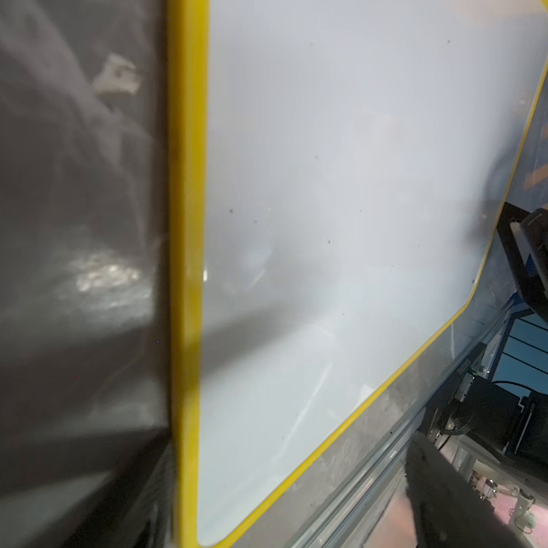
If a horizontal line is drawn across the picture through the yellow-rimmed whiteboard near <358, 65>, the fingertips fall below it.
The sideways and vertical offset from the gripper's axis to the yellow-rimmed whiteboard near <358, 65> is 17 mm to the right and 88 mm up.
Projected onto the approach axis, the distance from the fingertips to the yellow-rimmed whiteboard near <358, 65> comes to 43 mm.
